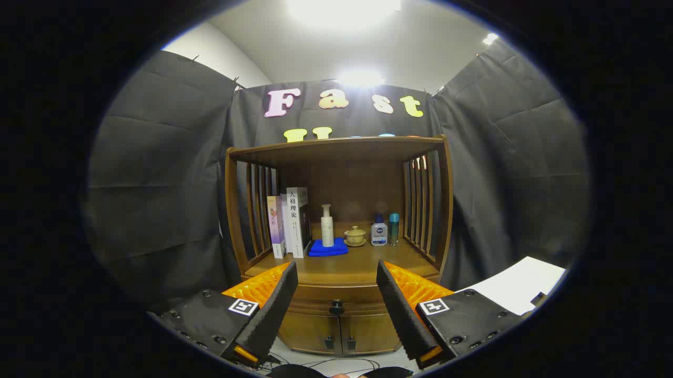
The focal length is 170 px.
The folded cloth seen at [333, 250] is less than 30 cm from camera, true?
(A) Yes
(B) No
B
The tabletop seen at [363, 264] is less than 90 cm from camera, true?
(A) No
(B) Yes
B
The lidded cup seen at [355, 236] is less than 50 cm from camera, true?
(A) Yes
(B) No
B
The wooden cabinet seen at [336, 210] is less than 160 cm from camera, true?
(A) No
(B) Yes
B
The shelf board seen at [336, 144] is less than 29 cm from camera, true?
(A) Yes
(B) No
B
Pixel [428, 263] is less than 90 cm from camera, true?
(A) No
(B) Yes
B
